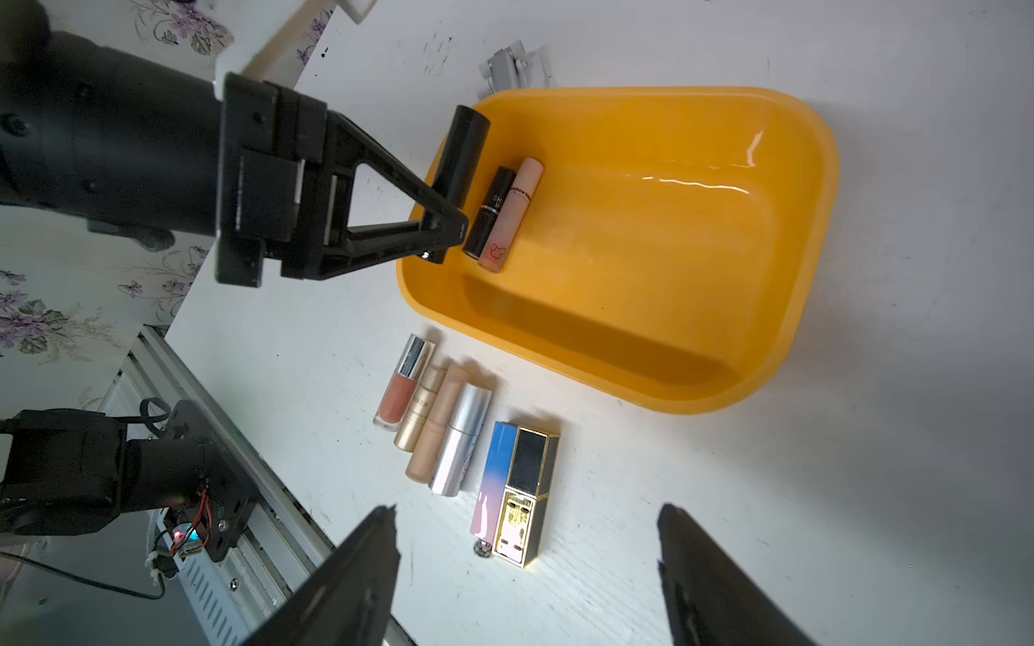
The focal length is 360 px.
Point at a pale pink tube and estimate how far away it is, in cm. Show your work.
Location: (511, 213)
Opposite edges: (487, 269), (535, 160)
Apparent size = √((535 − 487)² + (269 − 160)²) = 119 px
Real size ≈ 9.1 cm
Distance from the camera = focal length × real size / apparent size = 360 × 9.1 / 119 = 27.5 cm
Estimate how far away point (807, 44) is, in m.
0.25
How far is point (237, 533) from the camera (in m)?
0.35
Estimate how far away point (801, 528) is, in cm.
18.5
